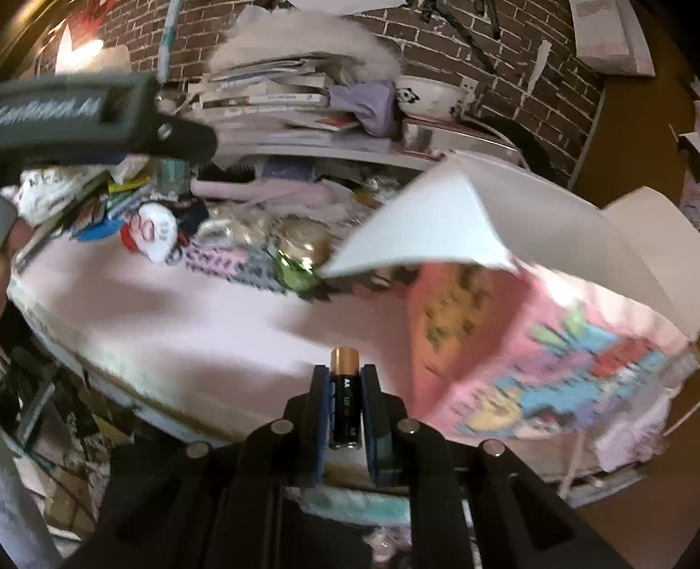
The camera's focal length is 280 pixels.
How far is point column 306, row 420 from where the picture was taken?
Roughly 7.8 centimetres.

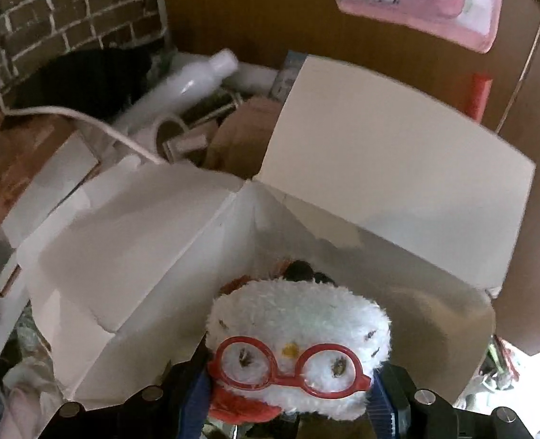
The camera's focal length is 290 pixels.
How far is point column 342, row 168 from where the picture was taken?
Roughly 13.4 centimetres.

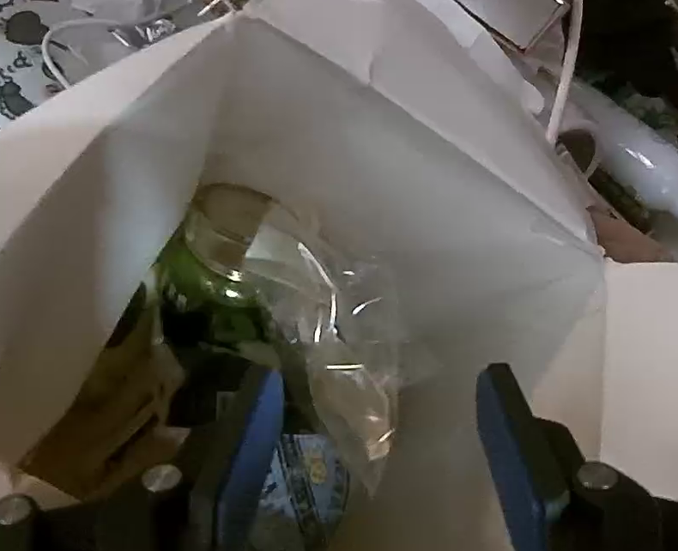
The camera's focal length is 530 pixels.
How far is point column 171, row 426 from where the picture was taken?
Roughly 17.7 centimetres.

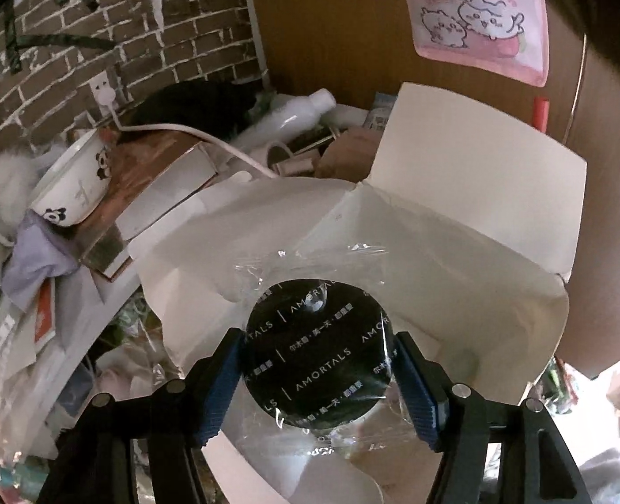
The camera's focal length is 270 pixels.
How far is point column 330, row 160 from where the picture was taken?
Roughly 26.1 centimetres.

